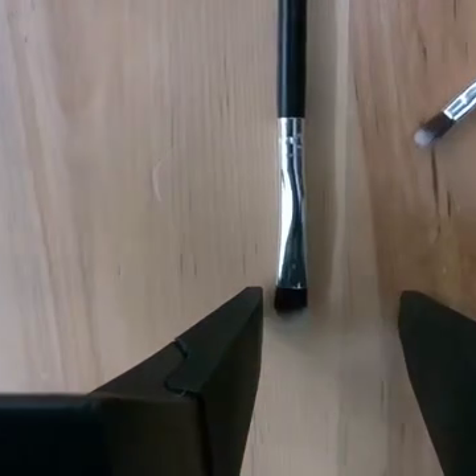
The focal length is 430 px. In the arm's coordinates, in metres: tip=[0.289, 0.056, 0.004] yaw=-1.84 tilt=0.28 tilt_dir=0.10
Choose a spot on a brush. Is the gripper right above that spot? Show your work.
Brush: pixel (291, 198)
Going straight down, the gripper lands at: (334, 317)
Offset right in the image ≈ -0.010 m
Offset up in the image ≈ 0.030 m
Image right, in the arm's axes = (cos(yaw), sin(yaw)) = (cos(-1.84), sin(-1.84)) = (-0.266, -0.964)
Image up, in the arm's axes = (-sin(yaw), cos(yaw)) = (0.964, -0.266)
Move = offset right * image right + offset up * image up = -0.010 * (-0.266, -0.964) + 0.030 * (0.964, -0.266) = (0.032, 0.002) m
New position = tip + move = (0.289, 0.056) + (0.032, 0.002) = (0.321, 0.058) m
Distance to move = sqrt(0.032^2 + 0.002^2) = 0.032 m
Lined up (within 0.02 m)? 0.032 >= 0.02, so no
